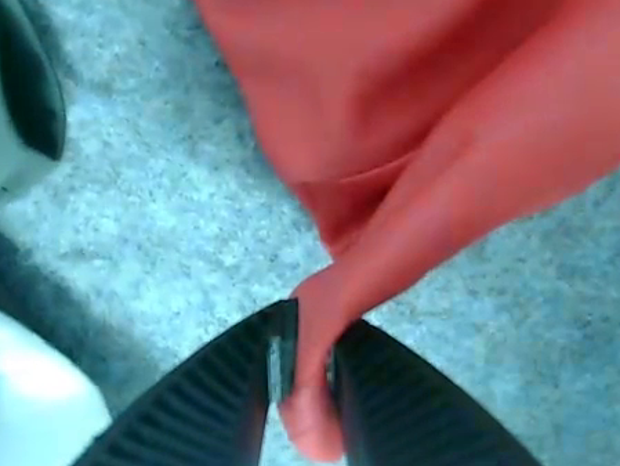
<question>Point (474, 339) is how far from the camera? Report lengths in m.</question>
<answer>Depth: 0.166 m.</answer>
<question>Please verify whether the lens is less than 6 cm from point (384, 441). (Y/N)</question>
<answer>N</answer>
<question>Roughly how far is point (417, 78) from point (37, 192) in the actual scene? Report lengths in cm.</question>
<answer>Roughly 8.8 cm in a straight line.</answer>
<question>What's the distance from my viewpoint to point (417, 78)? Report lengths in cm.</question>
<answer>12.3 cm, roughly.</answer>
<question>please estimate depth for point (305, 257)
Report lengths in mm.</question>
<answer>I'd estimate 153 mm.</answer>
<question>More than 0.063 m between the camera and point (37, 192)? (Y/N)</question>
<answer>Y</answer>
